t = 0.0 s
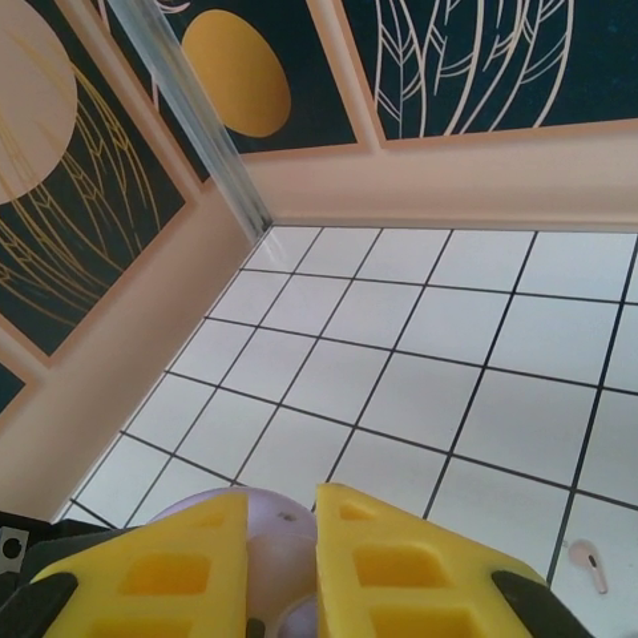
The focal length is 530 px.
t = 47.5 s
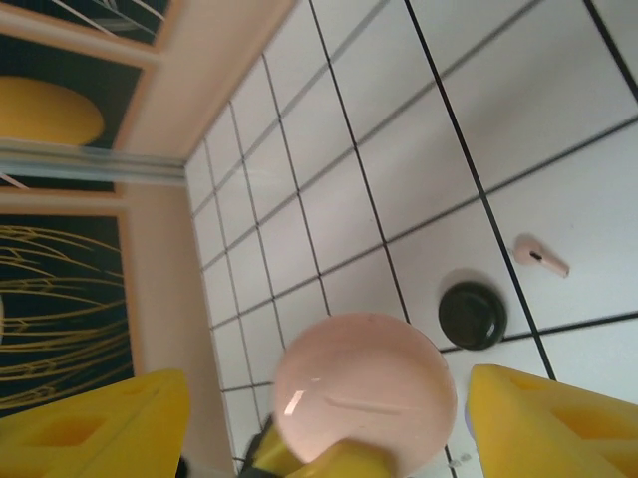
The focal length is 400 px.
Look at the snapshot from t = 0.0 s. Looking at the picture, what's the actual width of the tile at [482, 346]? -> 90 millimetres.
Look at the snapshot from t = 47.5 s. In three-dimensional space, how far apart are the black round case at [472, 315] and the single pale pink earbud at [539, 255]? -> 60 millimetres.
